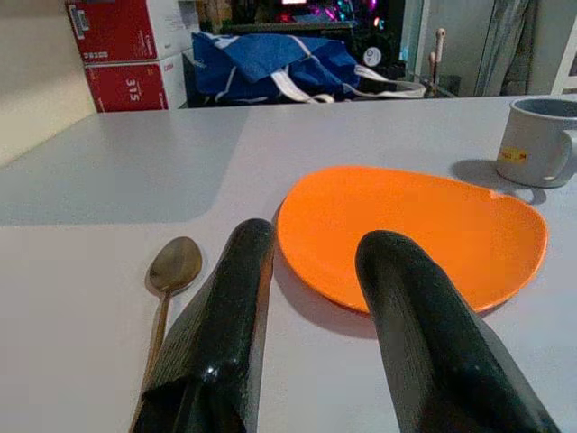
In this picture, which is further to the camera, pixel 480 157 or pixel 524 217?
pixel 480 157

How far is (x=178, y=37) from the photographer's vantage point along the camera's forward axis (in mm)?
800

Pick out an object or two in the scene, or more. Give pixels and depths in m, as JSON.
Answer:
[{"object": "spoon", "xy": [170, 279], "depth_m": 0.283}]

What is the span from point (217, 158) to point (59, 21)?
43.4 cm

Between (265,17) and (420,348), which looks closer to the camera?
(420,348)

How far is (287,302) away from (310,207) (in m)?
0.125

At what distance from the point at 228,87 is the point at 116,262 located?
599 mm

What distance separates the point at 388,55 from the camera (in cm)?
98.2

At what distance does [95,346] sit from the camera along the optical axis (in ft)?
0.777

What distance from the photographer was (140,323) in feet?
0.824

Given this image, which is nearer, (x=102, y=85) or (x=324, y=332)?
(x=324, y=332)

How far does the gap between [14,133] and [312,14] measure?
946 millimetres

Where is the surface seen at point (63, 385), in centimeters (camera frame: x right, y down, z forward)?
(-13.3, 9.8, 21.5)

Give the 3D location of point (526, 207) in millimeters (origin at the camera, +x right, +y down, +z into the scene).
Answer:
(211, -9, 330)

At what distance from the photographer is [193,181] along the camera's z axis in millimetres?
444

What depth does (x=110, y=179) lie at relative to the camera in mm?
460

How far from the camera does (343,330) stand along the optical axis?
240 mm

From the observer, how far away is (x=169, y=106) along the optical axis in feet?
2.484
